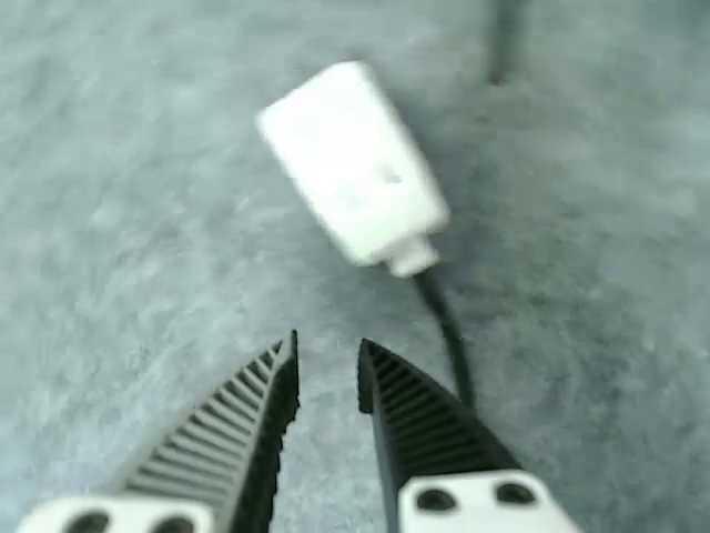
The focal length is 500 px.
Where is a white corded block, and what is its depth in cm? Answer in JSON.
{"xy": [346, 149], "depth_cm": 12.0}
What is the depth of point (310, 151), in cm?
12.1
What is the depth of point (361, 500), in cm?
14.0
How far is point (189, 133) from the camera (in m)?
0.141
